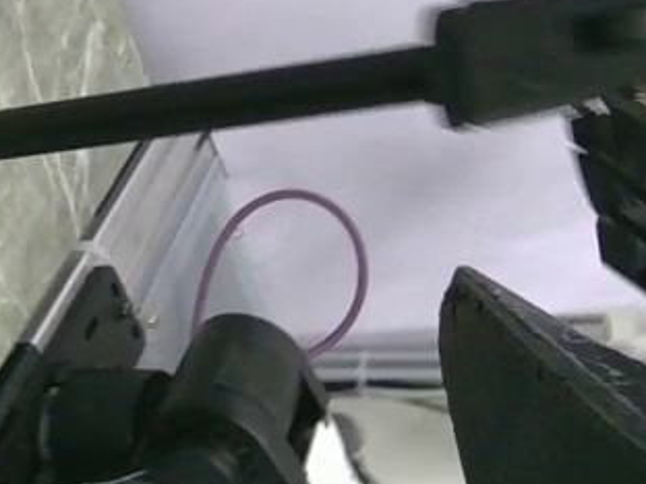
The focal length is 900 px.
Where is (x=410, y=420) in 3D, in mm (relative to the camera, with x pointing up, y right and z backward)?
(-143, 68, -744)

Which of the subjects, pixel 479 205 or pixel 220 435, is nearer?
pixel 220 435

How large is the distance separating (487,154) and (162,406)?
1.129 ft

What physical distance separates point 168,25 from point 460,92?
1.675 ft

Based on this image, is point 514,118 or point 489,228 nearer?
point 514,118

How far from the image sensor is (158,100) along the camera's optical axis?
180 mm

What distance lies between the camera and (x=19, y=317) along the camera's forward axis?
0.467 metres

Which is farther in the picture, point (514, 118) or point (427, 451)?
point (427, 451)

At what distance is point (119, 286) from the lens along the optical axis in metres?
0.549

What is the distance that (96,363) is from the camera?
1.694 ft

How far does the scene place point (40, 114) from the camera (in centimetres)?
18.1

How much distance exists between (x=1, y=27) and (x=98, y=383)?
0.647 ft

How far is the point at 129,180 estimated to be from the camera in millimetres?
584

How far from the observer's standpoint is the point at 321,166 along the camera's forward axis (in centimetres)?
70.4

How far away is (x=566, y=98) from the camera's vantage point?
16.2 centimetres

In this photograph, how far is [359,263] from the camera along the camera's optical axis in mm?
752

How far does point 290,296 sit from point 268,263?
40 mm

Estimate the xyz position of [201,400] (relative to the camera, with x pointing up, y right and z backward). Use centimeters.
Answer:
(-7.1, -5.6, -40.6)

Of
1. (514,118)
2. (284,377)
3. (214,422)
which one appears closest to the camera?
(514,118)

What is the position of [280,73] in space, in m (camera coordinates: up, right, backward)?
(0.033, -0.009, -0.175)

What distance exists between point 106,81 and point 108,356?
0.177m

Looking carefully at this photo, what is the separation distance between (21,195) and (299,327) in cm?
38.3

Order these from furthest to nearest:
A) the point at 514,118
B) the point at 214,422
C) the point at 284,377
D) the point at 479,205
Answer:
the point at 479,205, the point at 284,377, the point at 214,422, the point at 514,118
